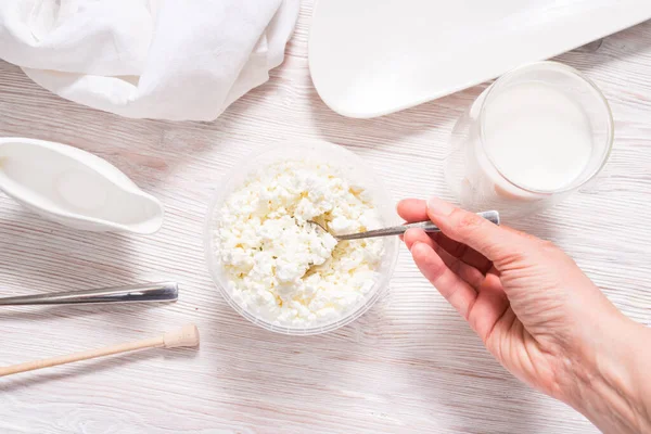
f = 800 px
What's the depth of the clear plastic container at <349, 174> in this frame?
approx. 48.5 centimetres
What's the depth of the glass of milk at <530, 140> in this frame?
approx. 46.5 centimetres
What's the depth of the white milk at <536, 137> in this frame?
approx. 46.5 centimetres
